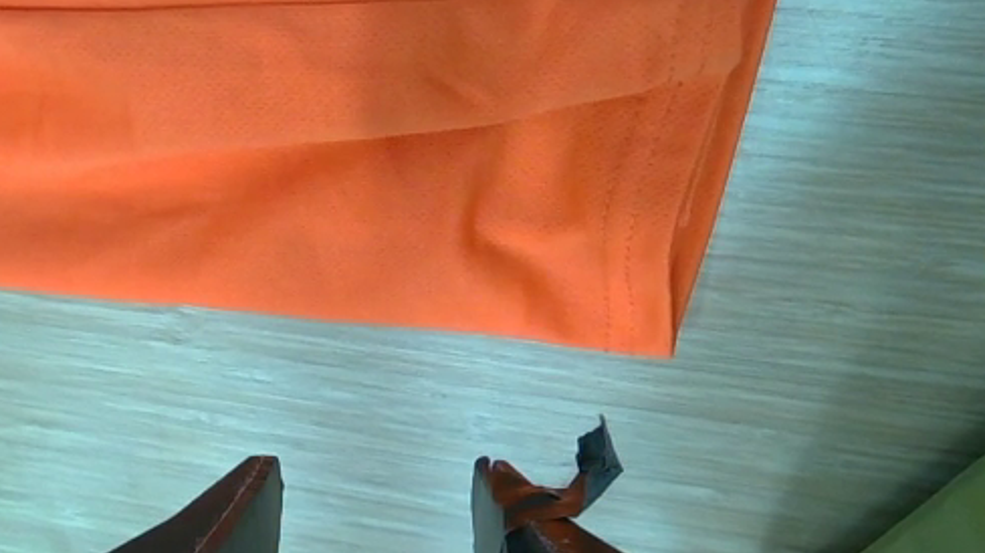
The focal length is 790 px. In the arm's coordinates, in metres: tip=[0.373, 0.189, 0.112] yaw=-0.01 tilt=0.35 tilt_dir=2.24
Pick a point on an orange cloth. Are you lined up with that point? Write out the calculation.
Orange cloth: at (396, 107)
Going straight down, the gripper lands at: (445, 275)
Error right in the image ≈ -0.012 m
Error up in the image ≈ 0.046 m
Image right, in the arm's axes = (cos(yaw), sin(yaw)) = (cos(-0.01), sin(-0.01)) = (1.000, -0.010)
Image up, in the arm's axes = (-sin(yaw), cos(yaw)) = (0.010, 1.000)
Move = error right × image right + error up × image up = -0.012 × (1.000, -0.010) + 0.046 × (0.010, 1.000) = (-0.012, 0.046) m
Target = tip + move = (0.373, 0.189) + (-0.012, 0.046) = (0.361, 0.235) m
Distance to move = √((-0.012)² + 0.046²) = 0.048 m
Lined up (within 0.02 m)? 0.048 ≥ 0.02, so no
